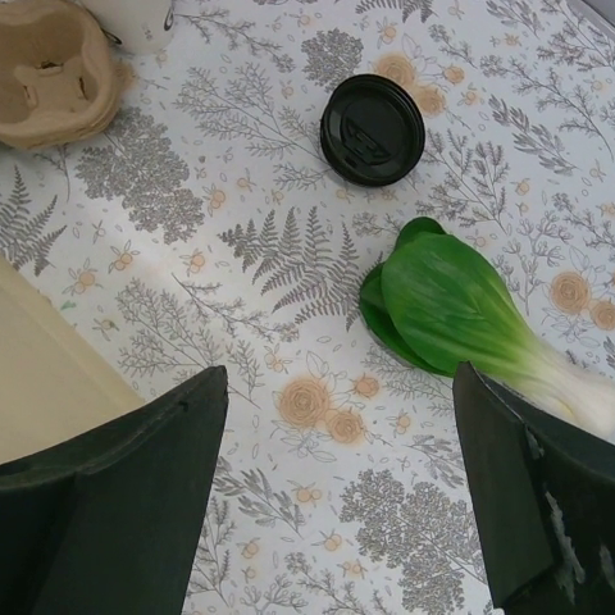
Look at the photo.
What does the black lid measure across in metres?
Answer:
0.09
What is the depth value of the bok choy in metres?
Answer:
0.39
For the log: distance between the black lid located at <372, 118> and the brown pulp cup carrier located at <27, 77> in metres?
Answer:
0.29
